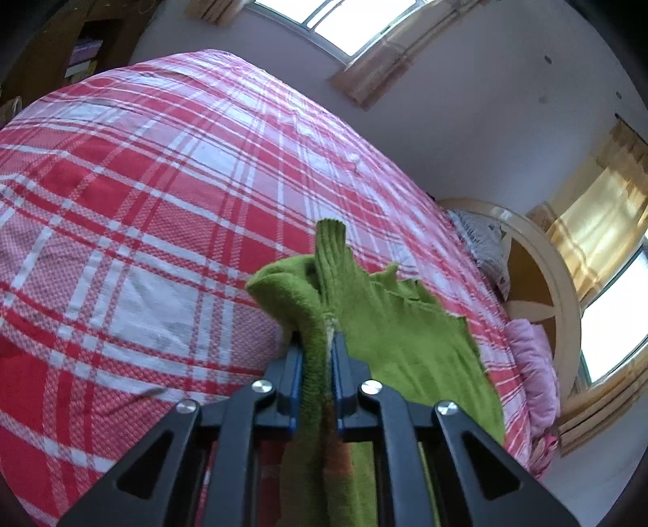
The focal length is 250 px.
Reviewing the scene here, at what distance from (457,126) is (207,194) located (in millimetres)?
2369

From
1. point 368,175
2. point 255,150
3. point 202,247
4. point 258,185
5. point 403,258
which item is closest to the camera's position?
point 202,247

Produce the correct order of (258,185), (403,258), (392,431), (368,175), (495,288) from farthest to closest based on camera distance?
(495,288) → (368,175) → (403,258) → (258,185) → (392,431)

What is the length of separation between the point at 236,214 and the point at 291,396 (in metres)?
0.157

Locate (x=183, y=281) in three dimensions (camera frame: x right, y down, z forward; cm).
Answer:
(-7.6, 0.3, 12.7)

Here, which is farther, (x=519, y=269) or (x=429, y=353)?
(x=519, y=269)

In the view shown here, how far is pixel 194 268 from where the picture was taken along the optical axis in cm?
13.7

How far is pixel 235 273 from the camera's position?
0.517 feet

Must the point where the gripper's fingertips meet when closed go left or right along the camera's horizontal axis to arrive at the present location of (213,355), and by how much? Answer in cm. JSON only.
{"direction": "left", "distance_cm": 5.4}

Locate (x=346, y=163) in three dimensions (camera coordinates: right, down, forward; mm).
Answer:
(68, -252, 514)

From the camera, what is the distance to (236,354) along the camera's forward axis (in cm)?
12.7

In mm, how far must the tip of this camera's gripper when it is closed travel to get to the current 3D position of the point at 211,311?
62

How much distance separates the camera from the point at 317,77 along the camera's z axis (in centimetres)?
138.2

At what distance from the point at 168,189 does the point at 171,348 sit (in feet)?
0.387

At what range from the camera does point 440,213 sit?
128.7 centimetres

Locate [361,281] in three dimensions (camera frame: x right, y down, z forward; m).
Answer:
(0.041, 0.005, 0.222)

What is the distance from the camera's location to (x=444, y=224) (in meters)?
1.078

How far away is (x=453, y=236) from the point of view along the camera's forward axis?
3.551 feet

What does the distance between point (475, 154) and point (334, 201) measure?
216.2 cm

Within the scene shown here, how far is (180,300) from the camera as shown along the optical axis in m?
0.120

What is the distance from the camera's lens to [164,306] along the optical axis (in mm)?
112

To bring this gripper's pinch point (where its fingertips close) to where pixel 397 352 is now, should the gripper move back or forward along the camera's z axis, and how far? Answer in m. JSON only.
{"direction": "forward", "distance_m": 0.081}

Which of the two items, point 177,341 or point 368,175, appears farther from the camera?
point 368,175

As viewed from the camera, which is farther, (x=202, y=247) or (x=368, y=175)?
(x=368, y=175)

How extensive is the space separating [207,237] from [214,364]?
8.6 centimetres

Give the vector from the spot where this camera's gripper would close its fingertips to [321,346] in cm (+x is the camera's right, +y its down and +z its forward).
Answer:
(0.2, -0.3, -2.1)

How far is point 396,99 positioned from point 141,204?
2.069 m
